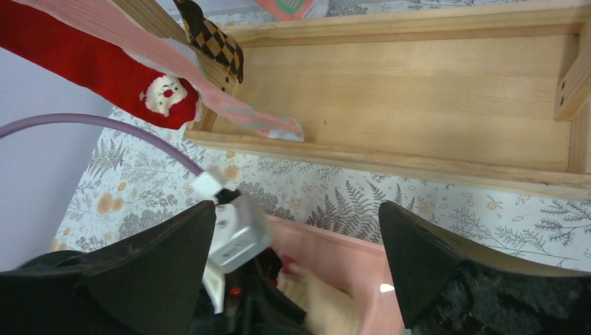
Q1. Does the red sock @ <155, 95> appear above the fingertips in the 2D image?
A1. yes

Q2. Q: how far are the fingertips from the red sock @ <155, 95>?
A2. 26.8 cm

